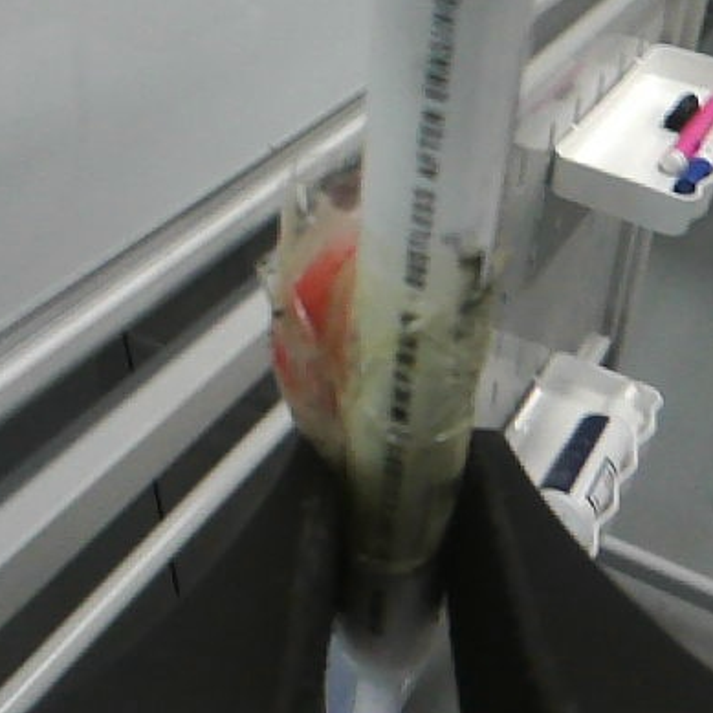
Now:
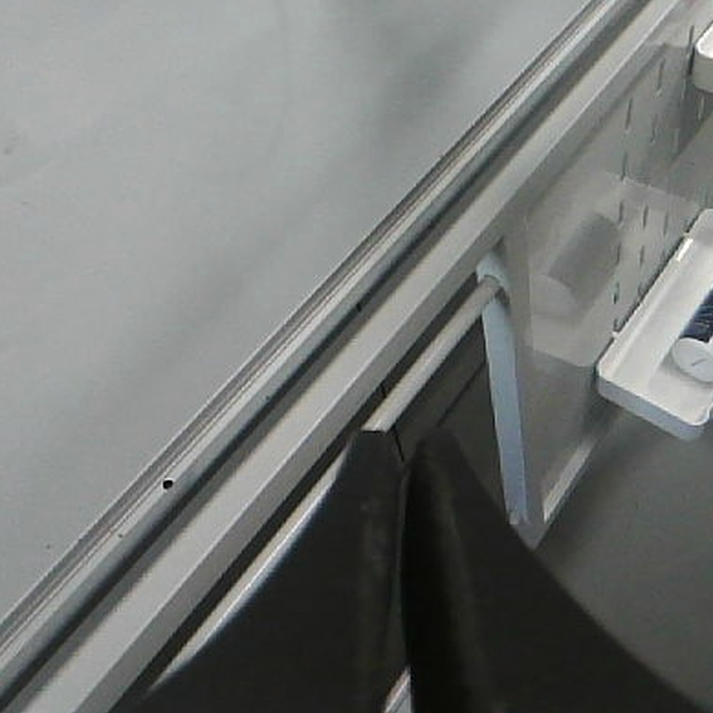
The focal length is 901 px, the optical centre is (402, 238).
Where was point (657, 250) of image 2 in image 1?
[508, 391]
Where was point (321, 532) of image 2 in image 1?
on the gripper
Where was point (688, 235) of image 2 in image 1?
[539, 381]
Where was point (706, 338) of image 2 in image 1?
[568, 488]
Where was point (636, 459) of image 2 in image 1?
hidden
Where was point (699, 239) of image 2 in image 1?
[550, 388]
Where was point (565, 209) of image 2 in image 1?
hidden
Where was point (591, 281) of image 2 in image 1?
hidden
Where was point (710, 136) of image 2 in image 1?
[565, 267]
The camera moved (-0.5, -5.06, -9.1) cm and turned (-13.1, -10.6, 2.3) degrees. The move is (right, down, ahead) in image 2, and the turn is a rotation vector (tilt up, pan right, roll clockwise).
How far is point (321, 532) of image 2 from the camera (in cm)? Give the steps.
In image 1: it moves with the camera, so can't triangulate
Depth: about 8.5 cm
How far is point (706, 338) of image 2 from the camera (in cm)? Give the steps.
In image 1: (568, 488)
Lens distortion: small
Corrected for the turn = (568, 488) rotated by (13.1, 10.6, -2.3) degrees = (746, 272)
Disparity in y = 272 - 338 = -66 px
Pixels from centre = 272 - 238 = 34 px
Depth = (focal length * move down - pixels from centre * move ahead) / disparity = (901 * (-5.06) - 34 * (-9.1)) / (-66) = (-4559.06 - (-309.4)) / (-66) = -4249.66 / (-66) = 64.4 cm
